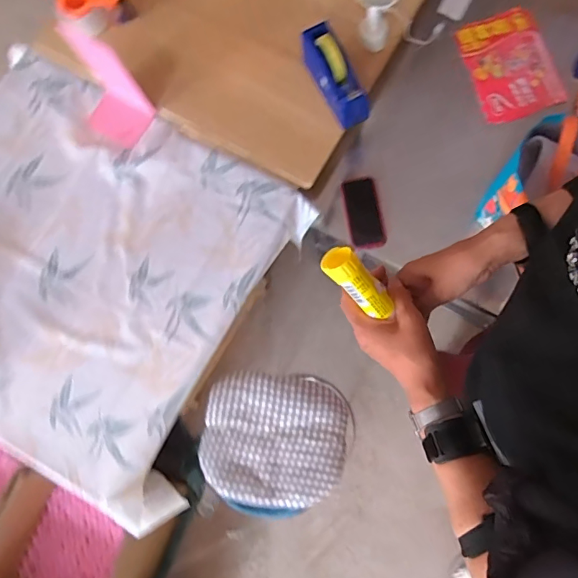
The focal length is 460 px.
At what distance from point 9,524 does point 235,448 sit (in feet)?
2.088

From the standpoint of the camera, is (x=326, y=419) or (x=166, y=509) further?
(x=166, y=509)

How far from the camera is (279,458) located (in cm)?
98.0

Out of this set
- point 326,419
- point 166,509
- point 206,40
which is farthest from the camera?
point 206,40

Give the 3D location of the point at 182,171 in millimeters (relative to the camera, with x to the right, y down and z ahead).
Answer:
(-241, -271, 1139)

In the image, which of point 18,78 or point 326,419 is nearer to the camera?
point 326,419

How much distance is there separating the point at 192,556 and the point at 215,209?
1.049 metres

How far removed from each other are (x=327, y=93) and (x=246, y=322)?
0.786 metres

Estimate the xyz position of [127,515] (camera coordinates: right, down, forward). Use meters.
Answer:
(-0.335, 0.483, 0.991)

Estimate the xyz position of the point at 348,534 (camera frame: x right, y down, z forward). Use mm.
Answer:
(186, 763, 1347)

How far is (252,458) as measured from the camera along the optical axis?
0.985 metres

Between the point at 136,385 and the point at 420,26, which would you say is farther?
the point at 420,26

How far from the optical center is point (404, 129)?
3.766 ft

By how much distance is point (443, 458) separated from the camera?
15.40 inches

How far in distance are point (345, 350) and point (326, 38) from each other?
3.064 feet

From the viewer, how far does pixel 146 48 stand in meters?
1.268

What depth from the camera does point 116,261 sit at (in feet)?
3.659

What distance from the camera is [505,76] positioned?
1132 millimetres

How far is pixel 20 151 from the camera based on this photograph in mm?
1225

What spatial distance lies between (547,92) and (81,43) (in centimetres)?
114.5

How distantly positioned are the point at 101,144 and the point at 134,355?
52.3cm

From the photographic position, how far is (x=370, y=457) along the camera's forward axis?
4.538 ft

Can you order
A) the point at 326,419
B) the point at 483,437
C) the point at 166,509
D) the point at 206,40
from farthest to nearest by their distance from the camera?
the point at 206,40
the point at 166,509
the point at 326,419
the point at 483,437
